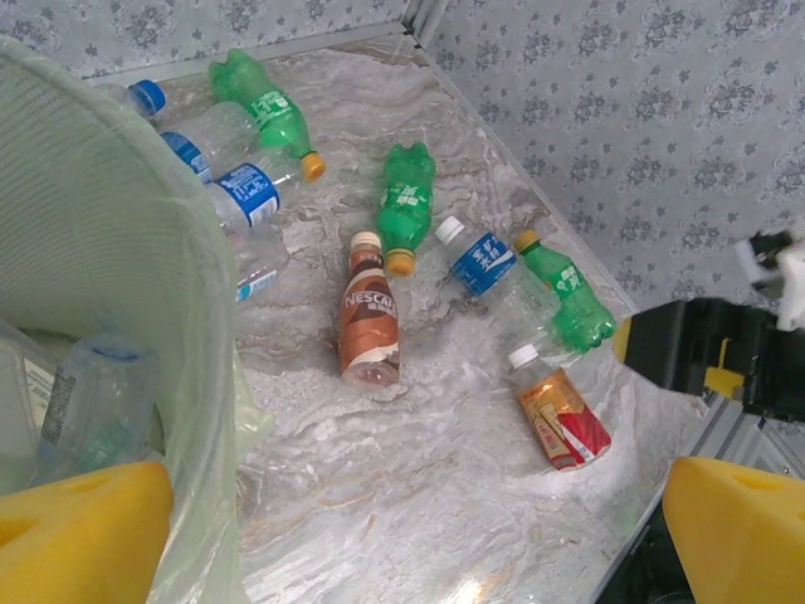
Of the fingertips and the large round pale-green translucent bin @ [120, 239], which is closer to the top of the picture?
The large round pale-green translucent bin @ [120, 239]
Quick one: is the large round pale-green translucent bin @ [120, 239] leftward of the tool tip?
Yes
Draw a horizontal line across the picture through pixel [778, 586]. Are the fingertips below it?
No
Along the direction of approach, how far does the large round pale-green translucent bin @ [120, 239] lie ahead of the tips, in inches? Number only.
5.9
